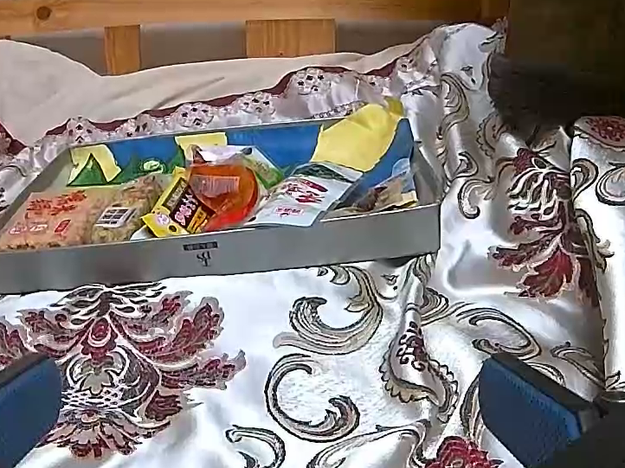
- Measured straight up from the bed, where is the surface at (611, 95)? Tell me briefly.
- Its height is 9.5 centimeters.
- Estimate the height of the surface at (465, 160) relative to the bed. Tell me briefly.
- Its height is 2.2 centimeters.
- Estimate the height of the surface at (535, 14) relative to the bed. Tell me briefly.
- It's 15.6 centimeters up.
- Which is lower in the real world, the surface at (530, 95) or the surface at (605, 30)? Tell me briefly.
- The surface at (530, 95) is lower.
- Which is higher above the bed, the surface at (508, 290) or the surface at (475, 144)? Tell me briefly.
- The surface at (475, 144) is higher.
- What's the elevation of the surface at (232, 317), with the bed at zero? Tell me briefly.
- It's 0.0 centimeters up.
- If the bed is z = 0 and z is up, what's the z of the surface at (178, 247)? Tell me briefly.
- Its height is 1.7 centimeters.
